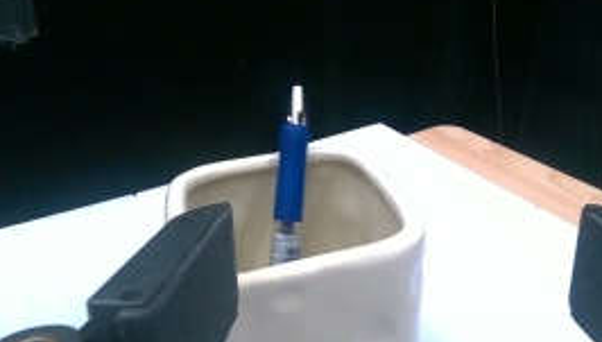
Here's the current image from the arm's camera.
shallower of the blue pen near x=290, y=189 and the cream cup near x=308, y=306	the cream cup
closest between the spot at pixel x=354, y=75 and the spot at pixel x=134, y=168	the spot at pixel x=134, y=168
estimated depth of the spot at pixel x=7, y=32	91 mm
